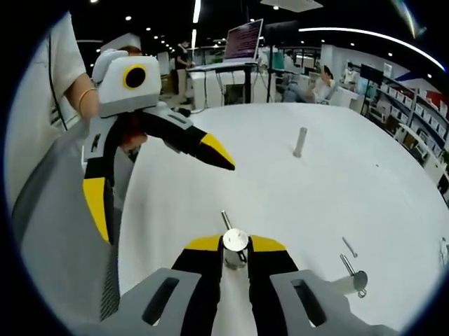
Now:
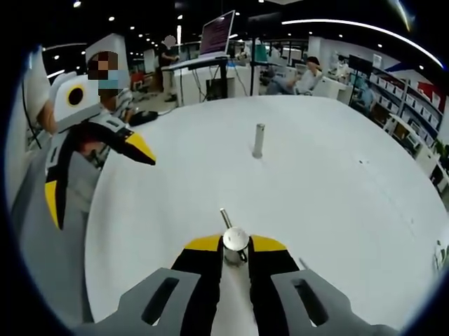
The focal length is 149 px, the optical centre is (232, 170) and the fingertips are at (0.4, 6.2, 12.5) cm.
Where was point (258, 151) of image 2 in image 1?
[298, 151]
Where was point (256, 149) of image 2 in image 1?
[297, 149]
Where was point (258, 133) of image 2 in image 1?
[301, 135]
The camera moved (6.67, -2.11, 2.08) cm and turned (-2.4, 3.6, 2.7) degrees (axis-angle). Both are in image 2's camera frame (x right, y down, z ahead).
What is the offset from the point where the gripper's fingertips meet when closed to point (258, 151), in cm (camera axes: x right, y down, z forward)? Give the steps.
Match in image 1: (298, 151)
Lens distortion: too large to triangulate
Depth by eye ≈ 25.9 cm
Right of the camera ≈ 4.7 cm
Down from the camera ≈ -3.4 cm
Offset = (right, down, depth) − fingertips = (4.7, -3.4, 25.9) − (0.4, 6.2, 12.5) = (4.3, -9.6, 13.4) cm
Would the fingertips close on that exact spot? no
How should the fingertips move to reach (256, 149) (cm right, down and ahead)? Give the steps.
Match in image 1: (297, 149)
Lens distortion: too large to triangulate
Depth by eye ≈ 25.7 cm
Right of the camera ≈ 4.3 cm
Down from the camera ≈ -3.7 cm
Offset = (right, down, depth) − fingertips = (4.3, -3.7, 25.7) − (0.4, 6.2, 12.5) = (3.9, -9.9, 13.2) cm
Would the fingertips close on that exact spot? no
